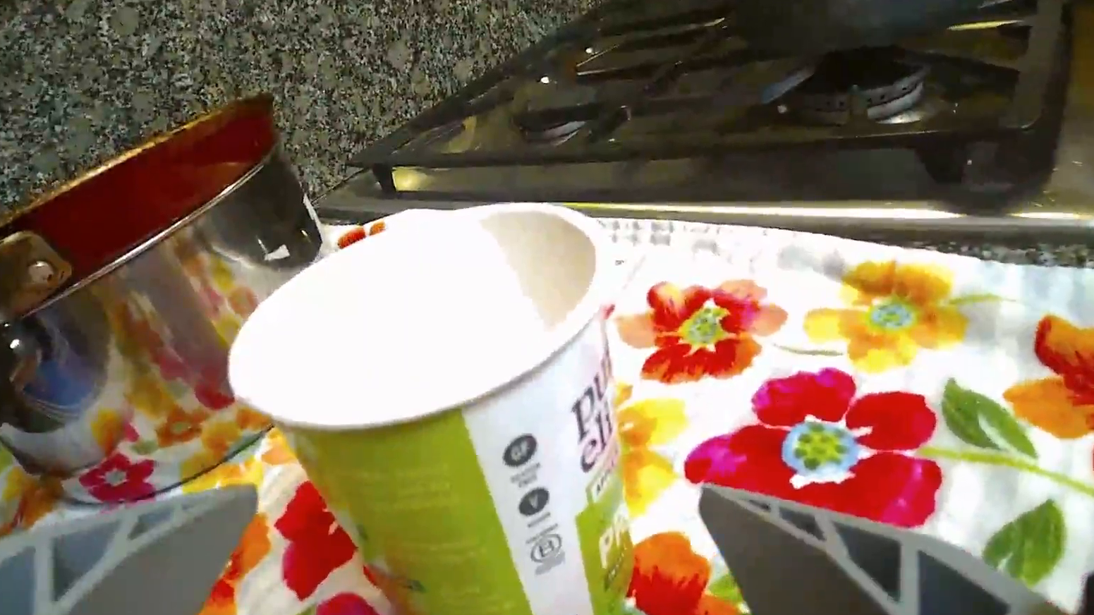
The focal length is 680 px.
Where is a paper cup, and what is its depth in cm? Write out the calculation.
Location: (466, 539)
Edges: (295, 452), (615, 431)
Size in the image = √((615 - 295)² + (452 - 431)²) = 321 px
Physical size ≈ 6.5 cm
Depth = focal length × physical size / size in the image = 680 × 6.5 / 321 = 13.8 cm
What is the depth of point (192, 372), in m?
0.275
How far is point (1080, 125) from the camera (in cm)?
26.8
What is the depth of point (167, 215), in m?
0.254
